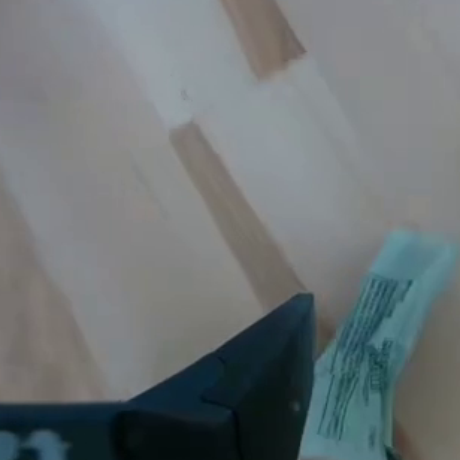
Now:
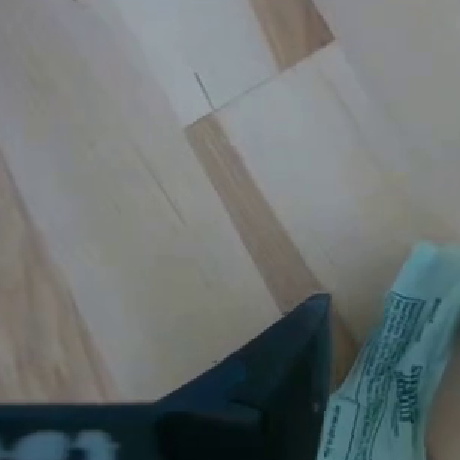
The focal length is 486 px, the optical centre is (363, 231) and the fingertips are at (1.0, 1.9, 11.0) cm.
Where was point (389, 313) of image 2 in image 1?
[365, 292]
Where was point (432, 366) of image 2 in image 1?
[402, 340]
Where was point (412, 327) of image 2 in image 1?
[385, 305]
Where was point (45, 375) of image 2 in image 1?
[37, 374]
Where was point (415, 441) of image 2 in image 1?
[384, 411]
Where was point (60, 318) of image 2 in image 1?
[52, 319]
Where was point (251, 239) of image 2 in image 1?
[234, 238]
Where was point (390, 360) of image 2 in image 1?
[364, 335]
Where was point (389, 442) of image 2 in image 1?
[359, 411]
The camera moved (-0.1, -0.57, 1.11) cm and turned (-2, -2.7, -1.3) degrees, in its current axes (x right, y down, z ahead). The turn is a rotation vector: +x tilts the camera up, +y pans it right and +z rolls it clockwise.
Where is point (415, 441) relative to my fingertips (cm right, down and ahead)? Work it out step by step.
Same point in image 1: (384, 411)
Lens distortion: small
Without the rotation = (384, 411) rotated by (2, 2.7, 1.3) degrees = (403, 393)
Shift in y = 393 - 441 = -48 px
Pixels from centre = 393 - 231 = 162 px
Depth = (focal length · move down - pixels from centre · move ahead) / shift = (486 · (-0.57) - 162 · 1.11) / (-48) = (-277.02 - 179.82) / (-48) = -456.84 / (-48) = 9.5 cm
Right of the camera = (x - centre x) · depth / focal length = (415 - 363) · 9.5 / 486 = 1.0 cm
Down from the camera = (y - centre y) · depth / focal length = (441 - 231) · 9.5 / 486 = 4.1 cm
Offset = (right, down, depth) - fingertips = (1.0, 4.1, 9.5) - (1.0, 1.9, 11.0) = (0.0, 2.2, -1.5) cm
Would closing now pinch that exact spot? maybe
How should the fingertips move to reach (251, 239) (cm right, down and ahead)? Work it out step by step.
Same point in image 1: (234, 238)
Lens distortion: small
Without the rotation = (234, 238) rotated by (2, 2.7, 1.3) degrees = (258, 218)
Shift in y = 218 - 239 = -21 px
Pixels from centre = 218 - 231 = -13 px
Depth = (focal length · move down - pixels from centre · move ahead) / shift = (486 · (-0.57) - (-13) · 1.11) / (-21) = (-277.02 - (-14.43)) / (-21) = -262.59 / (-21) = 12.5 cm
Right of the camera = (x - centre x) · depth / focal length = (251 - 363) · 12.5 / 486 = -2.9 cm
Down from the camera = (y - centre y) · depth / focal length = (239 - 231) · 12.5 / 486 = 0.2 cm
Offset = (right, down, depth) - fingertips = (-2.9, 0.2, 12.5) - (1.0, 1.9, 11.0) = (-3.9, -1.7, 1.5) cm
Would closing now pinch that exact spot? no
